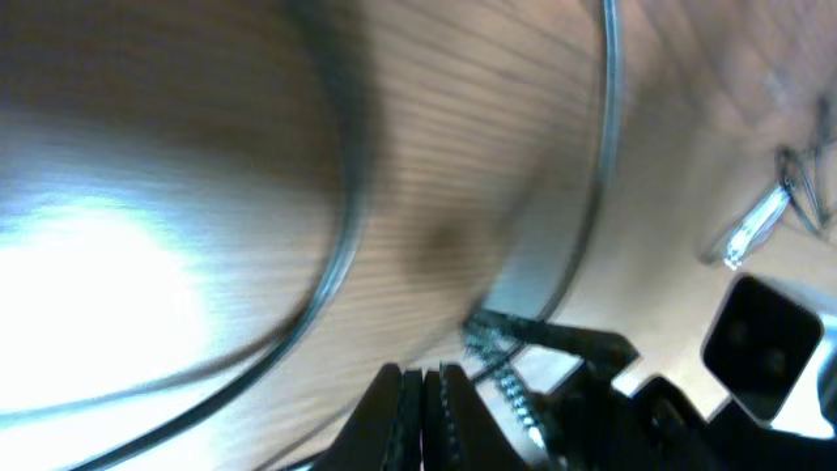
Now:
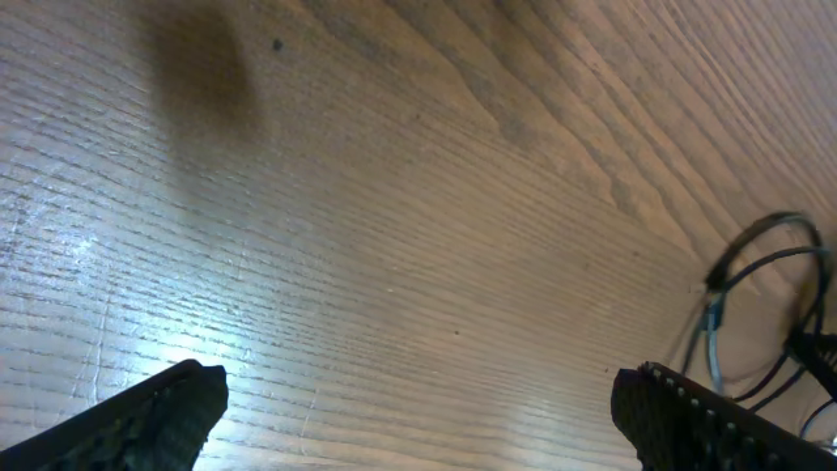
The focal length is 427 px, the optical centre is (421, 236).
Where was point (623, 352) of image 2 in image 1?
[512, 242]
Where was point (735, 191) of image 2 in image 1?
out of view
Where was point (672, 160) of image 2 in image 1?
out of view
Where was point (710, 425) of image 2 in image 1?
on the gripper
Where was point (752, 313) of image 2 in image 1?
[684, 145]
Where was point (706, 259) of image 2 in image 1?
[634, 73]
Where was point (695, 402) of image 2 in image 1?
on the gripper
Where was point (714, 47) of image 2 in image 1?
out of view
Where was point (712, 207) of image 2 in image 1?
out of view
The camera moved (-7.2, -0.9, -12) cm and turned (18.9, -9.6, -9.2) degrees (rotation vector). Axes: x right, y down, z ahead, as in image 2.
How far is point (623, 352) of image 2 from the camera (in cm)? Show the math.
Match in image 1: (512, 242)
Lens distortion: small
With the camera's turn undone = (512, 242) rotated by (-18.9, 9.6, 9.2) degrees = (585, 416)
Parallax in y = 416 − 352 = 64 px
Pixels from centre = 416 − 236 = 180 px
Depth = (focal length × move down − pixels from centre × move ahead) ÷ parallax = (427 × (-0.9) − 180 × (-12)) ÷ 64 = (-384.3 − (-2160)) ÷ 64 = 1775.7 ÷ 64 = 27.7 cm
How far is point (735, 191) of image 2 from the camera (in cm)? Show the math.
Match in image 1: out of view, so can't triangulate
Depth ≈ 27.4 cm
